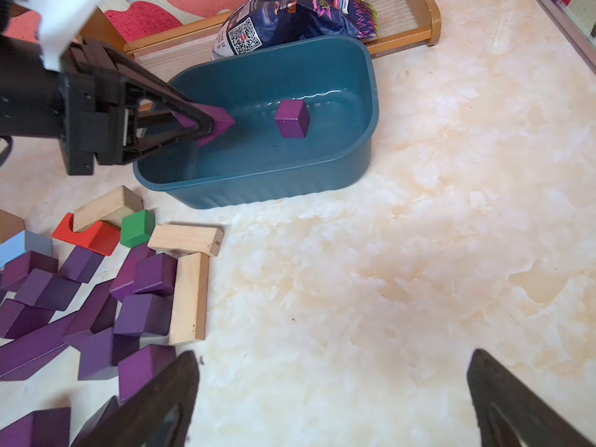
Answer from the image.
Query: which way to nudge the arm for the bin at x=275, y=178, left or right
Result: left
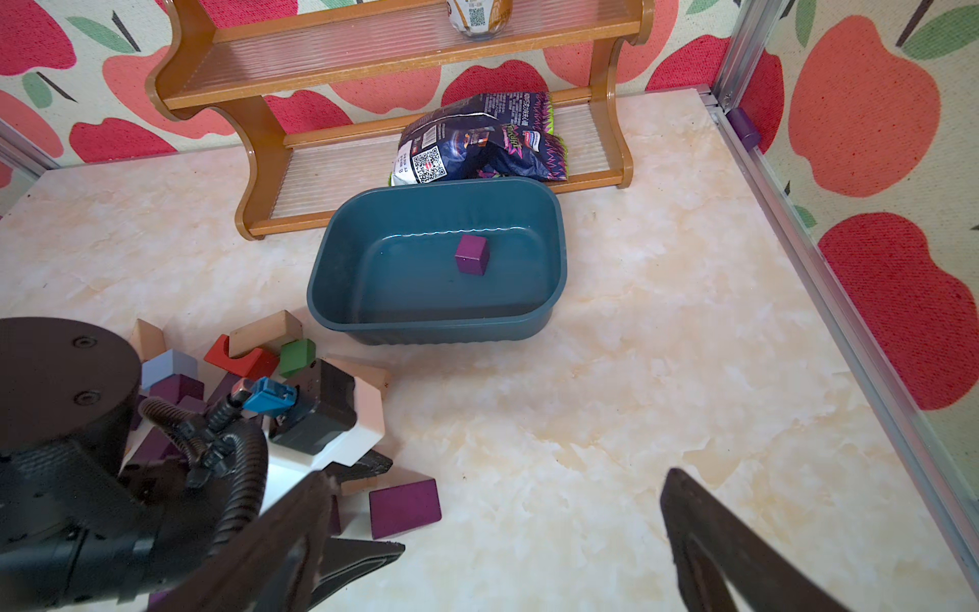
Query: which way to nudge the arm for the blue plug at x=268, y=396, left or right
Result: left
